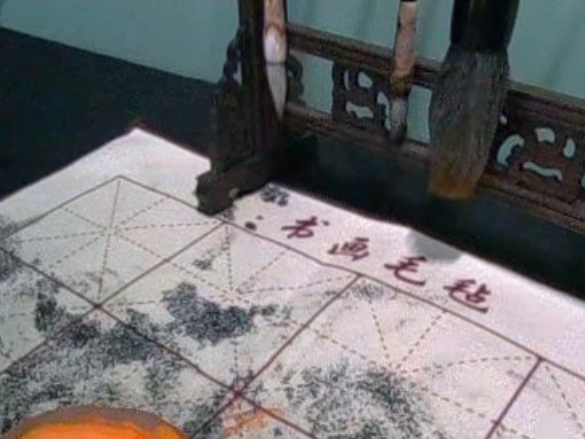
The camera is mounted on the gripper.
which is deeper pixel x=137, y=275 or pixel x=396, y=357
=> Pixel x=137, y=275.
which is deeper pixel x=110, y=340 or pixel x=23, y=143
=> Pixel x=23, y=143.
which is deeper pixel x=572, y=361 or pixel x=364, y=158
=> Pixel x=364, y=158.
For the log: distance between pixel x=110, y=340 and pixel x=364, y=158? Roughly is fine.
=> 218 mm.
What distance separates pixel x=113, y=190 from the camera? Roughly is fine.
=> 426 mm.
